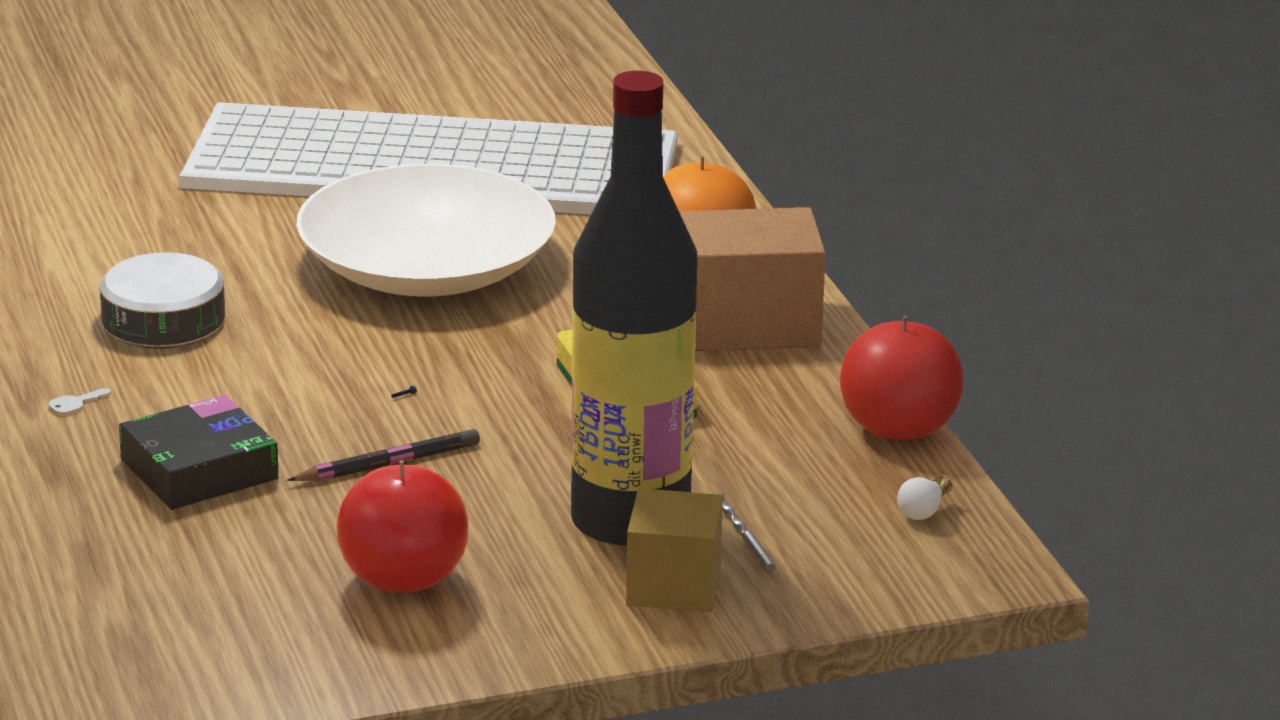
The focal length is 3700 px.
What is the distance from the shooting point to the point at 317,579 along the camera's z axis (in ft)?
7.456

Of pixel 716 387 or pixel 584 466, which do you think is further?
pixel 716 387

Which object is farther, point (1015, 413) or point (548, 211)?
point (1015, 413)

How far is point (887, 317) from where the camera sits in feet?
13.607

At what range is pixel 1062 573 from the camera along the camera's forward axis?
229.3 cm

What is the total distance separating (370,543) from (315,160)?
0.602m

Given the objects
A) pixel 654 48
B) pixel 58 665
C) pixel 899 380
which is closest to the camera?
pixel 58 665

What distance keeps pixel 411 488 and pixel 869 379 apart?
0.339 m

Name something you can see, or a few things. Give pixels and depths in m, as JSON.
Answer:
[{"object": "bulb", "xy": [922, 496], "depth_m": 2.330}, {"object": "bowl", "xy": [426, 227], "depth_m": 2.688}]

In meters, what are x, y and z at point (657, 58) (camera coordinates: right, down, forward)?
(0.023, -0.388, 4.767)

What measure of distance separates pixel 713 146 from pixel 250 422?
1.895 feet

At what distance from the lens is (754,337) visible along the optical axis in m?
2.539

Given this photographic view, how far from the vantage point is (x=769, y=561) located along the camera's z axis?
2.285 m

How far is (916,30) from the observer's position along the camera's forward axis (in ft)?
15.945

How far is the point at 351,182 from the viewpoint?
8.808ft

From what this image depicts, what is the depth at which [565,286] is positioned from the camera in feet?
8.602

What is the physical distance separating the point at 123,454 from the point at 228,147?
0.452 m

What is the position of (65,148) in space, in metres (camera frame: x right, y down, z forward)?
(-0.436, -0.161, 2.809)
